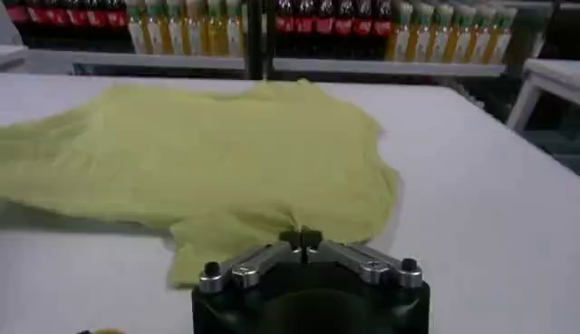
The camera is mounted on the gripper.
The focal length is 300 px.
From this vantage point, how far off is the spot at <191, 14>, in centimeters? No need to be exact. Just the number.
108
Let me know the depth of the T-shirt near <208, 150>. In centimeters, please. No need to be exact. Just the number. If something is missing from the image, reply 'N/A'.
41
